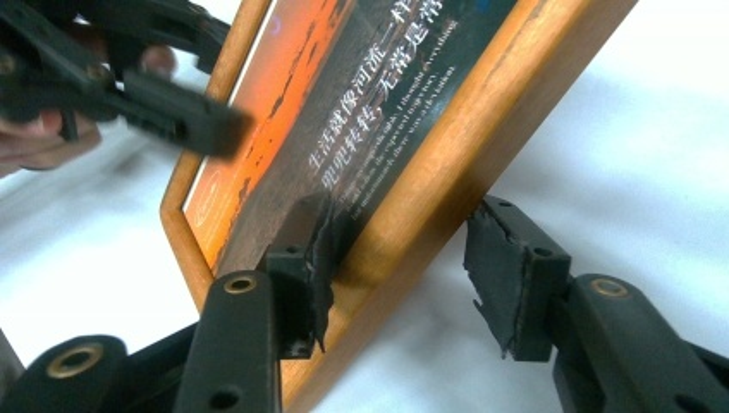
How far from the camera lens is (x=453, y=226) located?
8.6cm

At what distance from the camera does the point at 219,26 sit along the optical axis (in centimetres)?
17.2

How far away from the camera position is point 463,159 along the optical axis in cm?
7.1

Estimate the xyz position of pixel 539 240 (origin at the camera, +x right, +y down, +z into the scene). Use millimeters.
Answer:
(35, 7, 74)

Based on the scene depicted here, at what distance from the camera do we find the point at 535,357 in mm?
75

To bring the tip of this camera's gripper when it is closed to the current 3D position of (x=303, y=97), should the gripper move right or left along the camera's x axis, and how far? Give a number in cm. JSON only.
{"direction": "left", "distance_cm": 2.7}

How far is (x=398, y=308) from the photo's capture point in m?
0.144

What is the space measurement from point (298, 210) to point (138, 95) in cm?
7.5

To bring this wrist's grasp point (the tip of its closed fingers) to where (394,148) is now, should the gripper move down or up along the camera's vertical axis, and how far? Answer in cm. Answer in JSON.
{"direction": "up", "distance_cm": 1.9}

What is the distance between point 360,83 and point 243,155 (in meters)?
0.072

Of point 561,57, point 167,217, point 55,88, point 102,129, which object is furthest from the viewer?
point 102,129

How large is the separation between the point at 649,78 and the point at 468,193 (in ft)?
0.405

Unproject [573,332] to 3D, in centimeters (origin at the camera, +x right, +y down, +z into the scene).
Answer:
(3.7, 2.2, 6.5)

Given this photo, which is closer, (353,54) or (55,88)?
(353,54)

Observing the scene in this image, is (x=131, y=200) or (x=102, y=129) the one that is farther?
(x=102, y=129)

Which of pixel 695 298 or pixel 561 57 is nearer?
pixel 561 57

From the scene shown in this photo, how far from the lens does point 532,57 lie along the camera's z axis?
6.5 cm

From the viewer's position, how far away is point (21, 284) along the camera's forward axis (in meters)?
0.229

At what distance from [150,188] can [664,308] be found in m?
0.252

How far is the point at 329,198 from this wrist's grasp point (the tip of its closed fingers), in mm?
25

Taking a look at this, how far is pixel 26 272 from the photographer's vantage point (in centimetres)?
23.2

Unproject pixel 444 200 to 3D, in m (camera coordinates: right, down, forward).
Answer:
(0.016, -0.001, 0.075)

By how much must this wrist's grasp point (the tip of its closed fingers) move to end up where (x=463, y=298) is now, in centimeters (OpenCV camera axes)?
(2.8, 2.7, 2.5)

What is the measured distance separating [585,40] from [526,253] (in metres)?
0.041

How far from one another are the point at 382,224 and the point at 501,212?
2.9cm

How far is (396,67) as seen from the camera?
0.284 feet

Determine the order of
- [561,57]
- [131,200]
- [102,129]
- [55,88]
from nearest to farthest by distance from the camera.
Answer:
[561,57] → [55,88] → [131,200] → [102,129]
